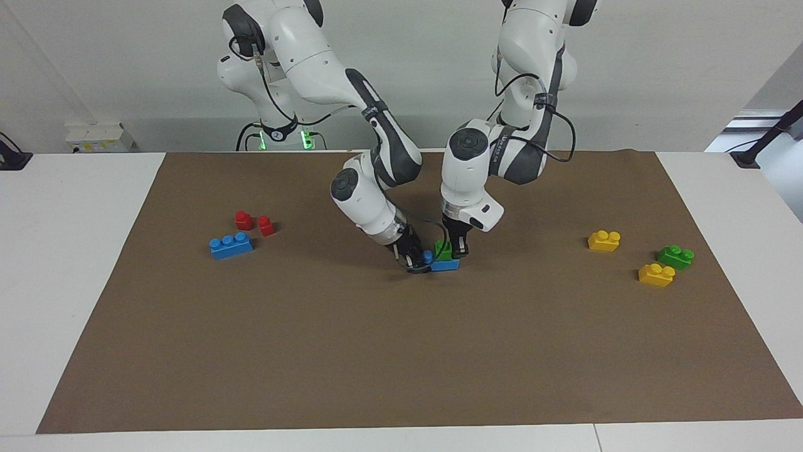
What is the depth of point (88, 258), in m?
0.992
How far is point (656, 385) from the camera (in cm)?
83.9
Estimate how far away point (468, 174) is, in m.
0.691
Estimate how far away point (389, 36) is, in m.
1.586
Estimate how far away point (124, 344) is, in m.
0.867
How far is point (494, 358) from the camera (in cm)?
86.7
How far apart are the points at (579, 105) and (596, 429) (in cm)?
159.2
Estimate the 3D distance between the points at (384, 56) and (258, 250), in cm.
105.8
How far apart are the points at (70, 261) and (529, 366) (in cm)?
116.2
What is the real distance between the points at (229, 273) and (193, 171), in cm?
40.5
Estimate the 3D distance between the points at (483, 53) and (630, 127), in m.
0.968
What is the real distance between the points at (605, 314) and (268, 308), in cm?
80.9
